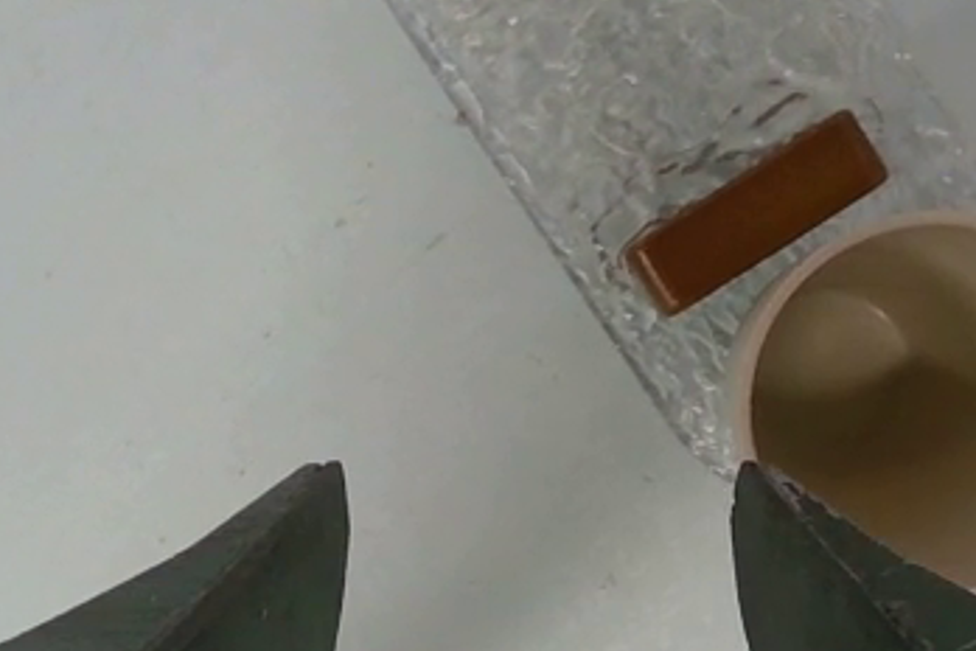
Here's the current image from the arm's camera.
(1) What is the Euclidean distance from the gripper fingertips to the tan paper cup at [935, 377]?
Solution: 7.3in
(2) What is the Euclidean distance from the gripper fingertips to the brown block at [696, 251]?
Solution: 4.3in
